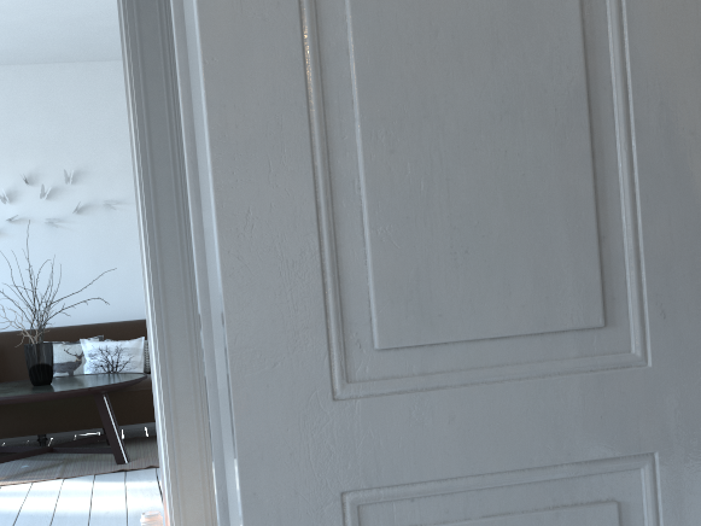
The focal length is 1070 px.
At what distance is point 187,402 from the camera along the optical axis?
428cm

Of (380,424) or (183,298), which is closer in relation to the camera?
(380,424)

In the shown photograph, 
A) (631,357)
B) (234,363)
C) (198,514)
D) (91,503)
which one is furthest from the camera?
(91,503)

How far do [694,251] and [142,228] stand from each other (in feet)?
10.4

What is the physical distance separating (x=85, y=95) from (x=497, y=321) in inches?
287

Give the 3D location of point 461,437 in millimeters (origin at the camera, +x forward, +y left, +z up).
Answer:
(1323, -138, -217)

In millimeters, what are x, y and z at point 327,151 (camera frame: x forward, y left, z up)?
(1305, 28, 135)

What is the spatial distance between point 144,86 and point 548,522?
3.29 meters

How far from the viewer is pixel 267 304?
50.2 inches

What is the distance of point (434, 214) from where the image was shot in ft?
4.35

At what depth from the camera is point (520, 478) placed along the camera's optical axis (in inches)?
52.8

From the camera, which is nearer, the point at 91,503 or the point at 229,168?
the point at 229,168

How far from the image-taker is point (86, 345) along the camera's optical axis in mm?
7626

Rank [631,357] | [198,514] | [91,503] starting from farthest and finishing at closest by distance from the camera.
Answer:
[91,503] > [198,514] > [631,357]

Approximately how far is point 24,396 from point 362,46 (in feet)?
17.4

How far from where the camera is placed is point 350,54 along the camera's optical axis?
131 cm

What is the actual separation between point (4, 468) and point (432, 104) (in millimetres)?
5982

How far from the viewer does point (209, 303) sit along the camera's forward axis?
1618mm

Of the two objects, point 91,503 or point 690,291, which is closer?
point 690,291

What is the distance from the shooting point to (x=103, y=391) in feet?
21.0

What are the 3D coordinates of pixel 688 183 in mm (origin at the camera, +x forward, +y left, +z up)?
(1400, -439, 102)

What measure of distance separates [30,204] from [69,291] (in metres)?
0.71

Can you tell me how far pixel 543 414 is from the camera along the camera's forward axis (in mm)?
1348
